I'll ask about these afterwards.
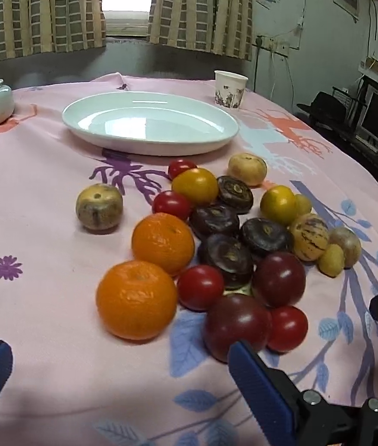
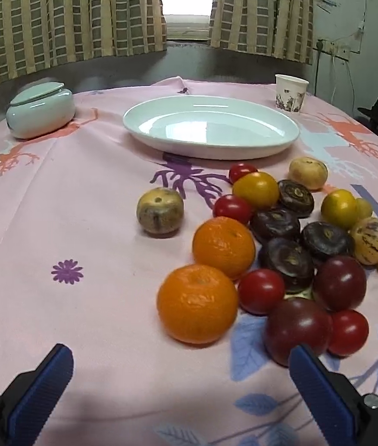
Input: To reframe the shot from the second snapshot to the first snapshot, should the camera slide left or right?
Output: Right
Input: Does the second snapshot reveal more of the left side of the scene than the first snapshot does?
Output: Yes
